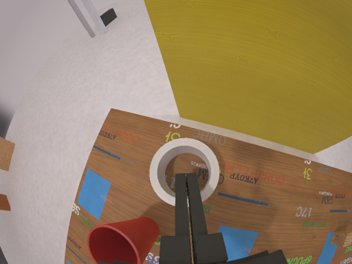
between the cup at 117,246 and pixel 167,96 which is further from camera
Pixel 167,96.
I'd like to know the distance between pixel 309,100 and the cup at 117,246.
Around 0.721 m.
Checking: how far is pixel 309,100 from my camera right now?
Around 0.370 m.
For pixel 194,121 and pixel 120,79, whose distance to the camera is larger?
Pixel 120,79.
What's the range from the camera to pixel 199,55?
Around 0.438 m.
What depth does the camera see pixel 109,37 at?
Around 1.760 m.
distance from camera to pixel 152,61?
Around 1.272 m.
